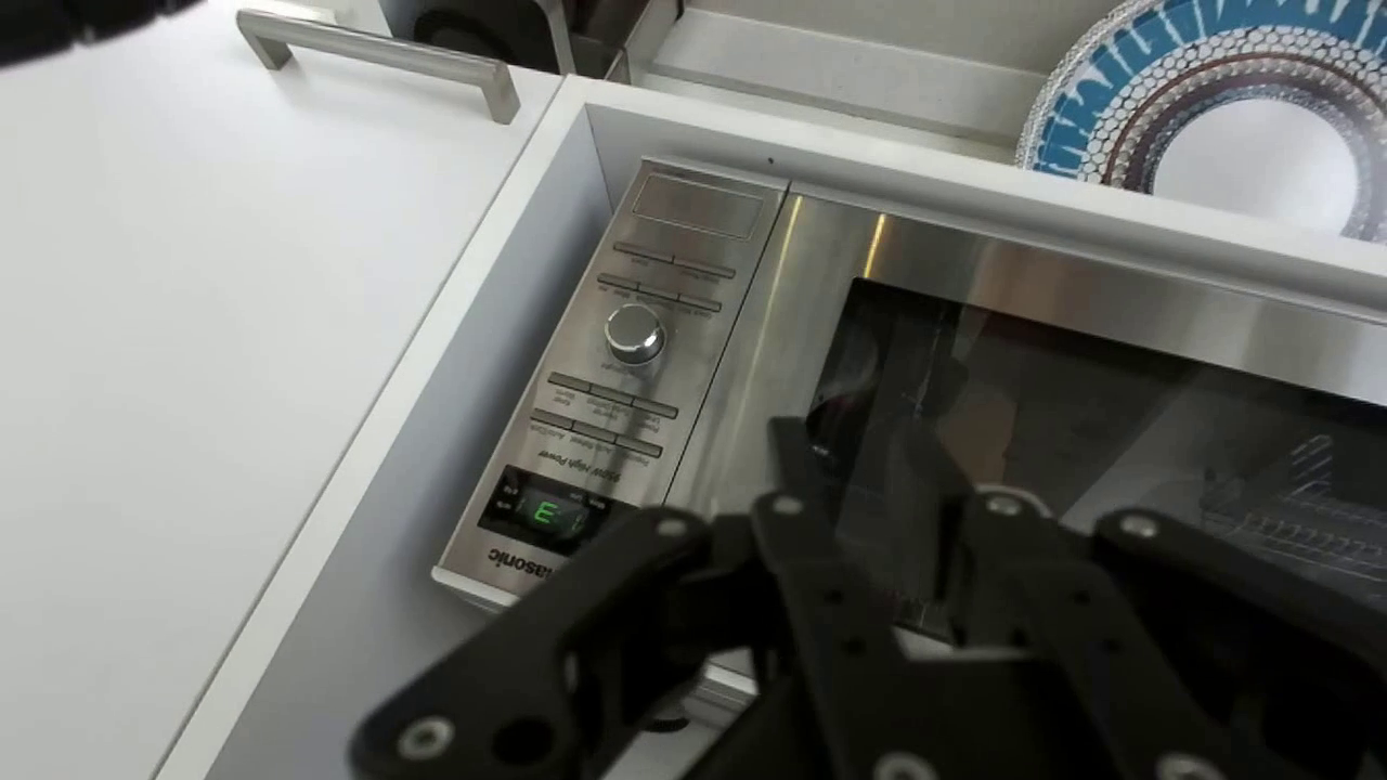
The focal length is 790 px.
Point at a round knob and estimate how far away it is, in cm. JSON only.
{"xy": [633, 333], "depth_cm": 38.9}
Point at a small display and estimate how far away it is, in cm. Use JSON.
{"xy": [551, 512], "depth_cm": 36.6}
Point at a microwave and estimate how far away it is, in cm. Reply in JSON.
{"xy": [920, 342], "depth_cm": 43.6}
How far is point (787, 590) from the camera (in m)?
0.100
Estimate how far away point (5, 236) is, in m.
0.450
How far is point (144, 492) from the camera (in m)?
0.373
